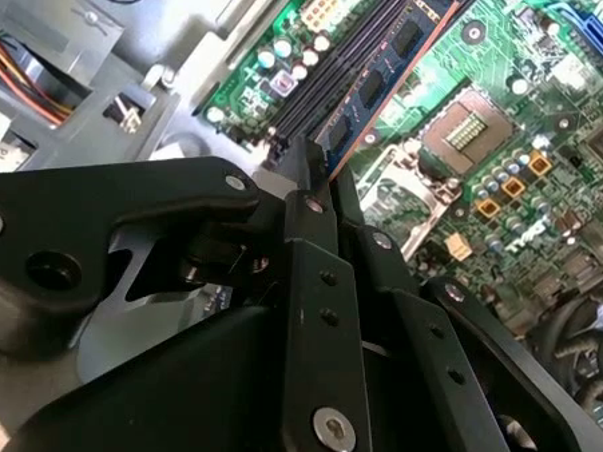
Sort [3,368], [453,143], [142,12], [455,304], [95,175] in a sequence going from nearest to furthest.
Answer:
[3,368] < [95,175] < [455,304] < [142,12] < [453,143]

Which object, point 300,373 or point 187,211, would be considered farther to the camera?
point 187,211

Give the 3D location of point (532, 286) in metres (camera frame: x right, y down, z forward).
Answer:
(0.151, 0.039, 0.349)

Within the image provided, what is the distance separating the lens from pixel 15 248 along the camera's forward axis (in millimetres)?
69

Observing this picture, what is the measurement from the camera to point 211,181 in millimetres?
106

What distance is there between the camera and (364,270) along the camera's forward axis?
0.371 feet

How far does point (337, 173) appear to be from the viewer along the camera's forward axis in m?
0.15

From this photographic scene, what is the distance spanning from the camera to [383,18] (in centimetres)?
24.7

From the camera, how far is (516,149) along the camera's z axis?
29.4 centimetres

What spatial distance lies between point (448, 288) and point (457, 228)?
0.694ft

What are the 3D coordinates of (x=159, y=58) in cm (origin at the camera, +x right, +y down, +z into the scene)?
(-7.6, -9.0, 27.5)

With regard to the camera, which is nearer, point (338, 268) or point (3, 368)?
point (3, 368)

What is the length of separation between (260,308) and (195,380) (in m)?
0.02

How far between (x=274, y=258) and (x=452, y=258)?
0.25m

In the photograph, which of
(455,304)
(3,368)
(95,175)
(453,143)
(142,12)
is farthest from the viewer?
(453,143)

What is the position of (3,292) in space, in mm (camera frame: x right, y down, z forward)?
(-36, 8, 63)

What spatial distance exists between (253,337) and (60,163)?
5.32 inches

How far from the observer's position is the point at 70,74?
8.82 inches

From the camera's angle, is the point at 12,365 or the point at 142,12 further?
the point at 142,12

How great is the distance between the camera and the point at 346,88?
268mm

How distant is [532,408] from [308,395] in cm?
5.0

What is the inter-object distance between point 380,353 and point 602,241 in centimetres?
28.6

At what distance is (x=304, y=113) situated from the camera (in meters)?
0.27
